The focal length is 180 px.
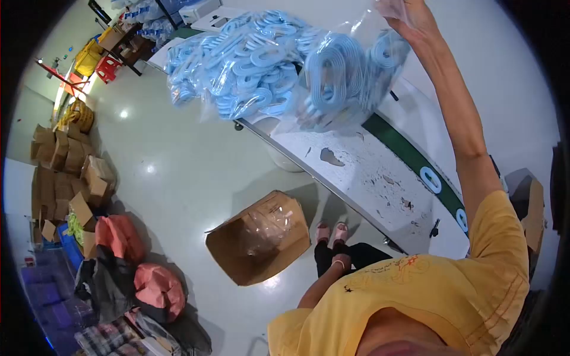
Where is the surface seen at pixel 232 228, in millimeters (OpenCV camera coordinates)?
(-380, 291, 1259)

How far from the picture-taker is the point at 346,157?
0.50m

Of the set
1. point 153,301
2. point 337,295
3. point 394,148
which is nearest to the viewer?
point 337,295

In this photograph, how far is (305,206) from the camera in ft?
4.38

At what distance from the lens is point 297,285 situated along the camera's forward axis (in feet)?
4.32

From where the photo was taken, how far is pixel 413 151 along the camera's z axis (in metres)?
0.61

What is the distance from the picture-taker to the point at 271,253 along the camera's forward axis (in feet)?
3.91

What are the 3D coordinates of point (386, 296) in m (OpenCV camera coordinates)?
(0.129, 0.139, 0.178)

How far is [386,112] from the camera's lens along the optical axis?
525 mm

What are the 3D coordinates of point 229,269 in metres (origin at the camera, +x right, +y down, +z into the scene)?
(-0.336, 0.491, 0.996)

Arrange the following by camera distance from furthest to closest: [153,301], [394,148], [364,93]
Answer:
[153,301] > [394,148] > [364,93]

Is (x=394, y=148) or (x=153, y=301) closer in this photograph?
(x=394, y=148)

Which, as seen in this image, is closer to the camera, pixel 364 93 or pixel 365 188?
pixel 364 93

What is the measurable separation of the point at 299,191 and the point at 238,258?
0.64 m

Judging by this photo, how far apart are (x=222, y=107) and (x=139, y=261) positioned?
5.395 ft

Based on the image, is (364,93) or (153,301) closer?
(364,93)

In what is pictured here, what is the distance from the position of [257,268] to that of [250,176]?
666mm

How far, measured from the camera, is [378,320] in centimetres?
14.3

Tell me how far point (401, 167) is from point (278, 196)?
0.94m

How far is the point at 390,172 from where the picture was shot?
49.3 centimetres

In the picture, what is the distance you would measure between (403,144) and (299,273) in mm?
1126

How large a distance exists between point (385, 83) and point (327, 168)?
0.28m

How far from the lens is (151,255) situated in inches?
50.78
